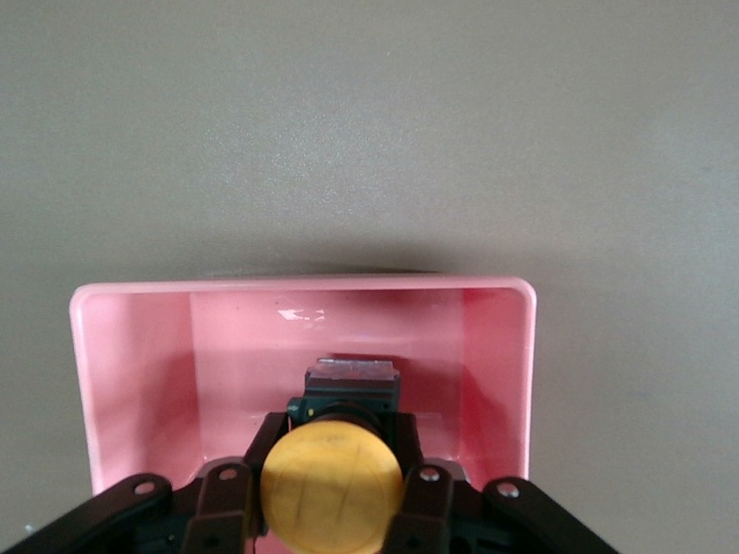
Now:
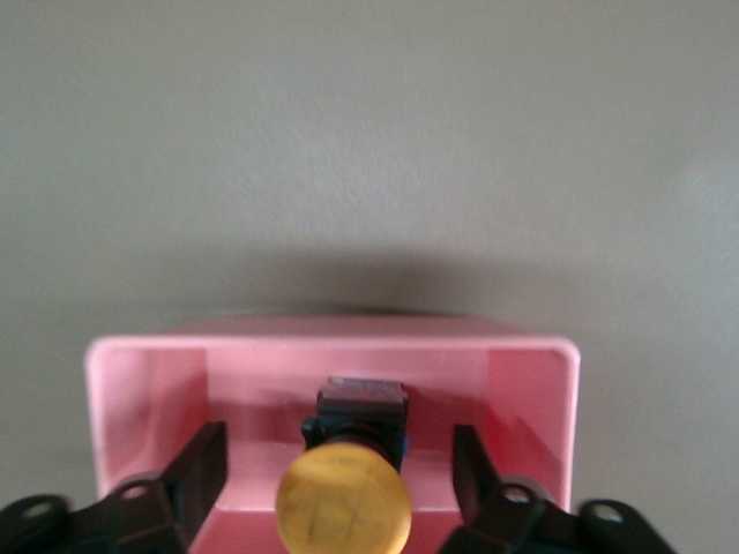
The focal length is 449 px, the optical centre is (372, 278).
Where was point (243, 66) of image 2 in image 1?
[219, 33]
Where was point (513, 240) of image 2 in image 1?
[486, 199]
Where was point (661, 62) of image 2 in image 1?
[629, 20]
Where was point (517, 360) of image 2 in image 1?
[489, 311]
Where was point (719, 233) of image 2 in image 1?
[688, 188]
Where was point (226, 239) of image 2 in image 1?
[209, 203]
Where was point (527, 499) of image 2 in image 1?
on the gripper
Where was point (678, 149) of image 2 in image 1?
[646, 106]
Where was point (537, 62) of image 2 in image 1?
[507, 23]
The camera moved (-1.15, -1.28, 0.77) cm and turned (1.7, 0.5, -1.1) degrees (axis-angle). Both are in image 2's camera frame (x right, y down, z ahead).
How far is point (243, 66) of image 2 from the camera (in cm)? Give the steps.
Match in image 1: (219, 33)
Lens distortion: small
Corrected for the turn = (219, 33) rotated by (-1.7, -0.5, 1.1) degrees = (222, 46)
Shift in x = 222 − 243 = -21 px
Pixels from centre = 222 − 372 = -150 px
Depth = (focal length × move right − pixels from centre × move ahead) ÷ shift = (449 × (-1.15) − (-150) × 0.77) ÷ (-21) = (-516.35 − (-115.5)) ÷ (-21) = -400.85 ÷ (-21) = 19.1 cm
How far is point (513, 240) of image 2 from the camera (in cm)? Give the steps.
Match in image 1: (486, 199)
Lens distortion: small
Corrected for the turn = (486, 199) rotated by (-1.7, -0.5, 1.1) degrees = (483, 215)
Shift in x = 483 − 513 = -30 px
Pixels from centre = 483 − 372 = 111 px
Depth = (focal length × move right − pixels from centre × move ahead) ÷ shift = (449 × (-1.15) − 111 × 0.77) ÷ (-30) = (-516.35 − 85.47) ÷ (-30) = -601.82 ÷ (-30) = 20.1 cm
